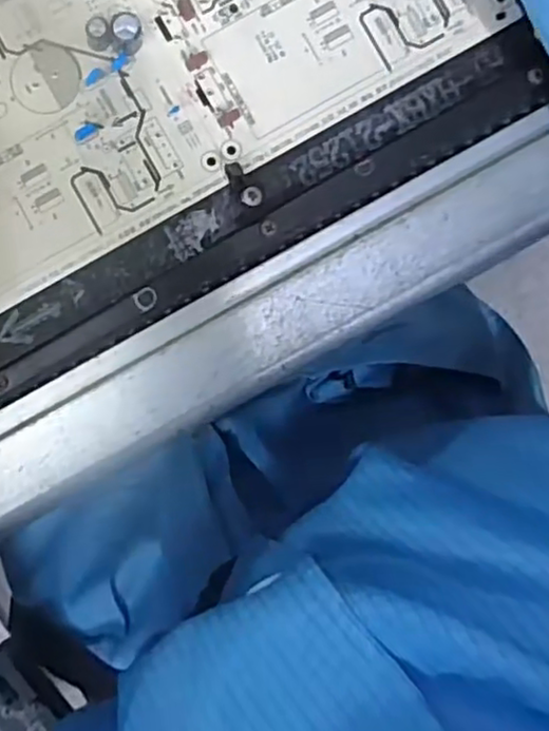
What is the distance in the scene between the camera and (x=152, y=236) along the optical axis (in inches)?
11.09

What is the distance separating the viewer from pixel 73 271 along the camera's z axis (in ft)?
0.91

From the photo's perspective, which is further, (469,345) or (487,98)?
(469,345)

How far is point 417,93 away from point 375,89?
0.02m

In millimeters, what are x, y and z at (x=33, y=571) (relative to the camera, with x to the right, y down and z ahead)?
(-181, 147, 513)

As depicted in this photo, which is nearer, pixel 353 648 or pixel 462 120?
pixel 353 648

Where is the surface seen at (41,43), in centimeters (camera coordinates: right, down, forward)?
(-9.8, -13.7, 25.6)

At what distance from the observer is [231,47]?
273 mm

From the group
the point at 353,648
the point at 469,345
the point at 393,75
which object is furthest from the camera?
the point at 469,345

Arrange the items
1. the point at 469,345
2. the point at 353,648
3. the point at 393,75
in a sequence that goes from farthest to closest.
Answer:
the point at 469,345, the point at 393,75, the point at 353,648

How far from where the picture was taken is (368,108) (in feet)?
0.95

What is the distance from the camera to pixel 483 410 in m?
0.46

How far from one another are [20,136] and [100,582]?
0.33 metres

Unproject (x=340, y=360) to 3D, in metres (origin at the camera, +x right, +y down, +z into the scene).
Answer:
(0.038, -0.008, 0.463)

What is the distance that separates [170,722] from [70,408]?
0.371 ft

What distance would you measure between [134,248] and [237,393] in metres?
0.07

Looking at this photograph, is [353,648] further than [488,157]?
No

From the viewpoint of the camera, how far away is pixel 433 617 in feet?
0.79

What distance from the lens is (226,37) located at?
272mm

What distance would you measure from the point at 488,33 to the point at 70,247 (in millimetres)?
203

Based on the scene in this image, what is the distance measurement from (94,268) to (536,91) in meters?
0.21

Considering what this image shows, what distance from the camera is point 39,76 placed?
25.9cm

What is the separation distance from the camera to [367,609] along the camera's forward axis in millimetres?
253
